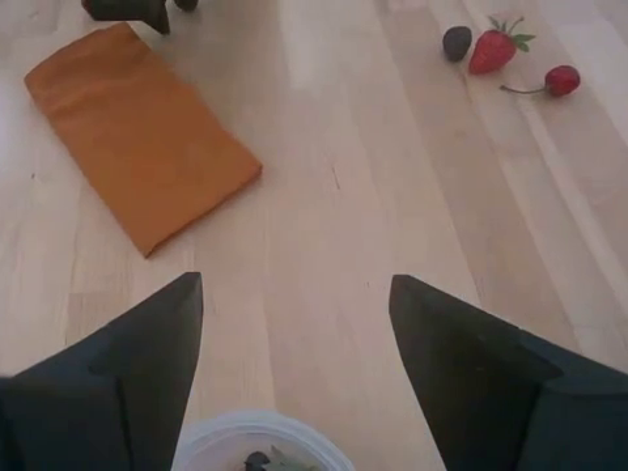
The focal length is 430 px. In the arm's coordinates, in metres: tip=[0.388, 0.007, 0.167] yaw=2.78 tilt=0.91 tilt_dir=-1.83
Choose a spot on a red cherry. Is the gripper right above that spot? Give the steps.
Red cherry: at (561, 80)
Where the gripper would land: (308, 411)
Error right in the image: about 0.210 m
Error up in the image: about 0.234 m
Image right, in the arm's axes = (cos(yaw), sin(yaw)) = (cos(2.78), sin(2.78)) = (-0.935, 0.354)
Image up, in the arm's axes = (-sin(yaw), cos(yaw)) = (-0.354, -0.935)
Move = error right * image right + error up * image up = 0.210 * (-0.935, 0.354) + 0.234 * (-0.354, -0.935) = (-0.279, -0.144) m
Goal = tip + move = (0.388, 0.007) + (-0.279, -0.144) = (0.109, -0.137) m
Distance to move = sqrt((-0.279)^2 + (-0.144)^2) = 0.314 m
Lined up (within 0.02 m)? 0.314 >= 0.02, so no
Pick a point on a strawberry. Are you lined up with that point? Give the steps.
Strawberry: at (492, 49)
Where the gripper would land: (308, 411)
Error right in the image: about 0.164 m
Error up in the image: about 0.267 m
Image right, in the arm's axes = (cos(yaw), sin(yaw)) = (cos(2.78), sin(2.78)) = (-0.935, 0.354)
Image up, in the arm's axes = (-sin(yaw), cos(yaw)) = (-0.354, -0.935)
Move = error right * image right + error up * image up = 0.164 * (-0.935, 0.354) + 0.267 * (-0.354, -0.935) = (-0.248, -0.192) m
Goal = tip + move = (0.388, 0.007) + (-0.248, -0.192) = (0.140, -0.185) m
Distance to move = sqrt((-0.248)^2 + (-0.192)^2) = 0.314 m
Lined up (within 0.02 m)? 0.314 >= 0.02, so no
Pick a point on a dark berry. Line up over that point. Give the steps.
Dark berry: at (457, 42)
Where the gripper would land: (308, 411)
Error right in the image: about 0.142 m
Error up in the image: about 0.287 m
Image right, in the arm's axes = (cos(yaw), sin(yaw)) = (cos(2.78), sin(2.78)) = (-0.935, 0.354)
Image up, in the arm's axes = (-sin(yaw), cos(yaw)) = (-0.354, -0.935)
Move = error right * image right + error up * image up = 0.142 * (-0.935, 0.354) + 0.287 * (-0.354, -0.935) = (-0.234, -0.218) m
Goal = tip + move = (0.388, 0.007) + (-0.234, -0.218) = (0.154, -0.211) m
Distance to move = sqrt((-0.234)^2 + (-0.218)^2) = 0.320 m
Lined up before moving (within 0.02 m)? 0.320 >= 0.02, so no
